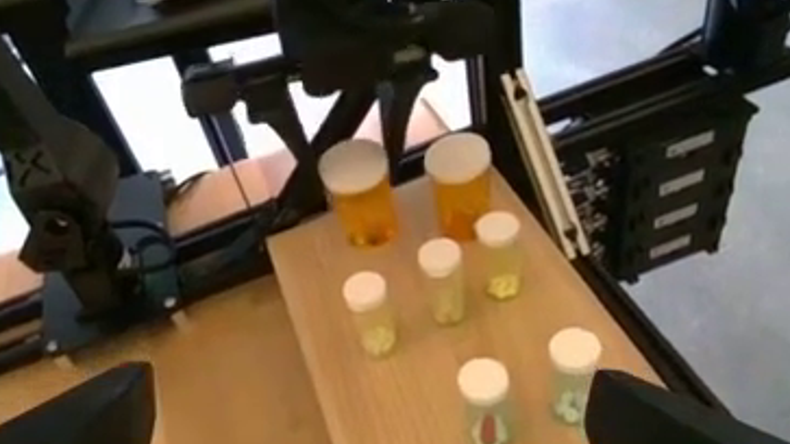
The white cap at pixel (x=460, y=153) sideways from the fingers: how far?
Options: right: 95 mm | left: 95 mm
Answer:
right: 95 mm
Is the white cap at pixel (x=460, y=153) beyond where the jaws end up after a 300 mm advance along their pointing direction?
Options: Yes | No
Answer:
Yes
